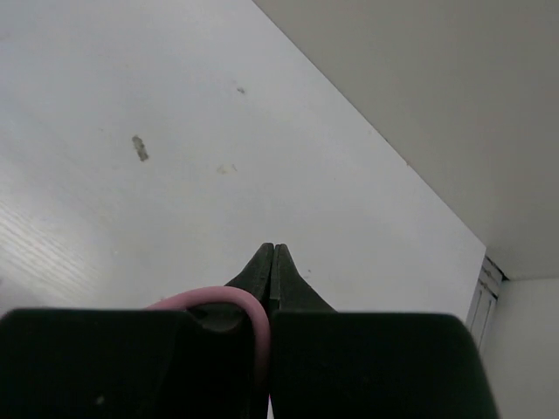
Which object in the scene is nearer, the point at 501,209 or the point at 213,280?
the point at 213,280

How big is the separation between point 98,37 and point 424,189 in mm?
550

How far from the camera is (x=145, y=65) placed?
0.424m

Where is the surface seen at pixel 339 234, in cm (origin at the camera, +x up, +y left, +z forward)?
(-4.0, -7.6, 50.0)

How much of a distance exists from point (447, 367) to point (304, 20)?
571 millimetres

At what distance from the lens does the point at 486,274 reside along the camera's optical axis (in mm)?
669

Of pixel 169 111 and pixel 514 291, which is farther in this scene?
pixel 514 291

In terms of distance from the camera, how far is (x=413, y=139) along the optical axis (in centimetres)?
57.1

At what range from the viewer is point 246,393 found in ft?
0.222

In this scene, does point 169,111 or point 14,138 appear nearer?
point 14,138

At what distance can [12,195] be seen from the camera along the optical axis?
325 millimetres

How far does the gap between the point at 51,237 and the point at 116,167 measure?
9.6 cm

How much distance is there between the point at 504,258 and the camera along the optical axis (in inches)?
26.12

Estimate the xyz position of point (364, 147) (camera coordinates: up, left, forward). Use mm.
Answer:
(99, -129, 573)

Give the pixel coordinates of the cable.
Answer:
(251, 312)

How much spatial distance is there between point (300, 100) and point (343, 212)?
0.608 feet

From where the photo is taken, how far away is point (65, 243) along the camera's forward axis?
13.22 inches

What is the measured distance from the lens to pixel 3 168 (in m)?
0.328
